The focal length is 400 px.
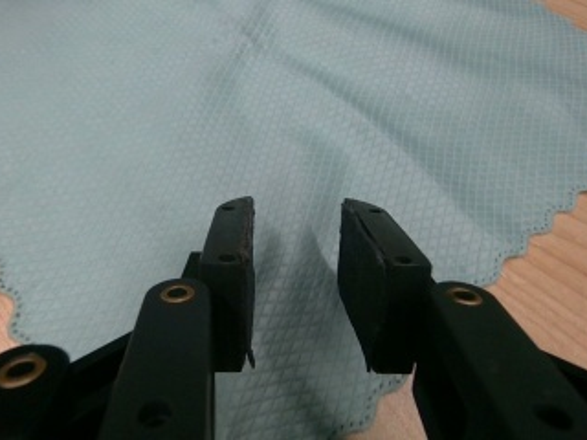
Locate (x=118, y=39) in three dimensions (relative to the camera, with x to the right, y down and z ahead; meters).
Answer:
(-0.072, -0.075, 0.159)

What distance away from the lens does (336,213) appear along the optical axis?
0.404 feet

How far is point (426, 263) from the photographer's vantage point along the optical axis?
0.072m

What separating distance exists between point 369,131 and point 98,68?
0.106 m

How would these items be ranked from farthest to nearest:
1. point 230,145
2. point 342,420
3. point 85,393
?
point 230,145 → point 342,420 → point 85,393

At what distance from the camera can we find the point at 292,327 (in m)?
0.105

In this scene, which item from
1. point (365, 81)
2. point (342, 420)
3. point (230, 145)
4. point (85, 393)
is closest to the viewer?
point (85, 393)

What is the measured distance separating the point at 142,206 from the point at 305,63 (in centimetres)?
8.7

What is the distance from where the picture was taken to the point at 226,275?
71 millimetres

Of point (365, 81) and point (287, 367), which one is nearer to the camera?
point (287, 367)

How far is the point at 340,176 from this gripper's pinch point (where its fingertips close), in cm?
2.9

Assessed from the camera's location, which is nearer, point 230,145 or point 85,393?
point 85,393

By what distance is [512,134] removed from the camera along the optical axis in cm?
14.9

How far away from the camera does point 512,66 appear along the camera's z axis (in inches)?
6.66

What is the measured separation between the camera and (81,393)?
5.9cm

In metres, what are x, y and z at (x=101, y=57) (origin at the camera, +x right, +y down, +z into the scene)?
(-0.076, -0.065, 0.152)

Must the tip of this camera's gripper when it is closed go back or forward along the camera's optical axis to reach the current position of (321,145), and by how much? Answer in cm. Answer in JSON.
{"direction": "forward", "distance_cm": 2.2}

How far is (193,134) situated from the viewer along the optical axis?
13.5 centimetres

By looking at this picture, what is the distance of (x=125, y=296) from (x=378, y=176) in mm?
85

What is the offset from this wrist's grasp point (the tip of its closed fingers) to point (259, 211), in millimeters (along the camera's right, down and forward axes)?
(-11, -9, 8)

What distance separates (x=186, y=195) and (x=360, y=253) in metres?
0.063

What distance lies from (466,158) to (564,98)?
0.186 ft

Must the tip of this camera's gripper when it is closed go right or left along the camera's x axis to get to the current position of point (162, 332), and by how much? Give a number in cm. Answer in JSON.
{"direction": "left", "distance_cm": 2.0}

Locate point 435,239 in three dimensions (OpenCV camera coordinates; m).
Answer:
(0.043, 0.006, 0.124)

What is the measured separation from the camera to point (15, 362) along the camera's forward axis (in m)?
0.055

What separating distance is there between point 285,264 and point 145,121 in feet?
0.240

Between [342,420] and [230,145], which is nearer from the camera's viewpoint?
[342,420]
